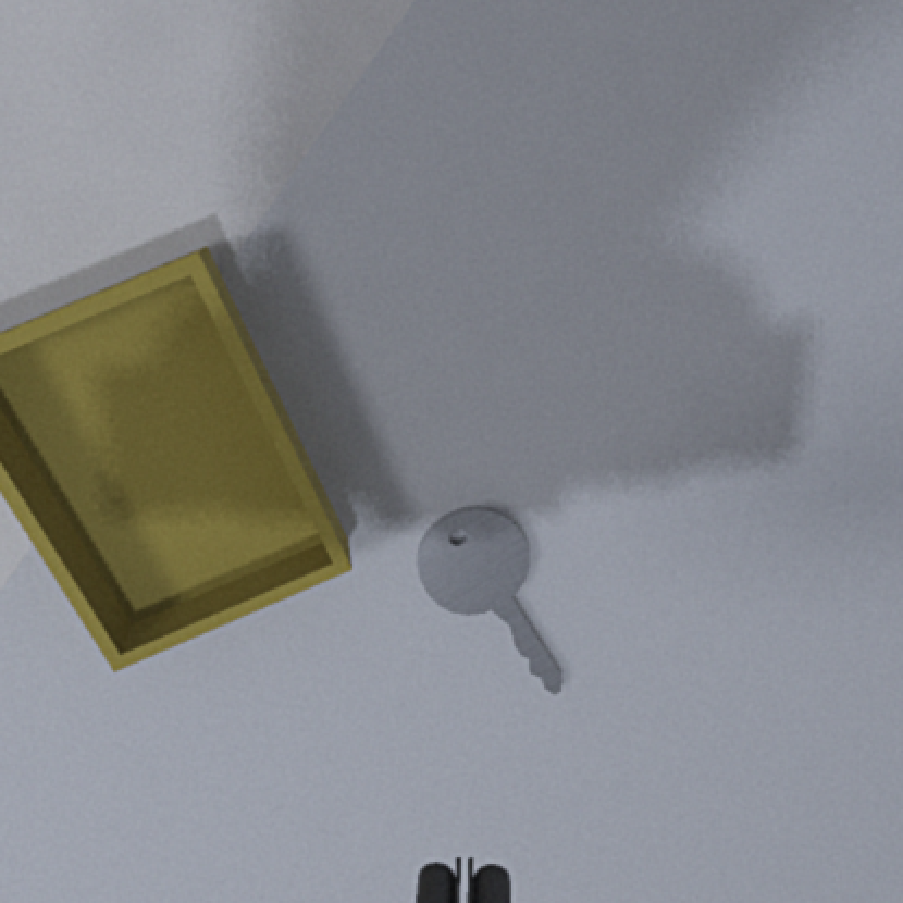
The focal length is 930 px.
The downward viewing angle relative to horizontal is 72°.
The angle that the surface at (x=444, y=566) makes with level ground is 0°.
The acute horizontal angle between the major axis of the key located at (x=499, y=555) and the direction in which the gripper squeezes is 49°.
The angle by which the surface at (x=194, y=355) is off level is 0°.
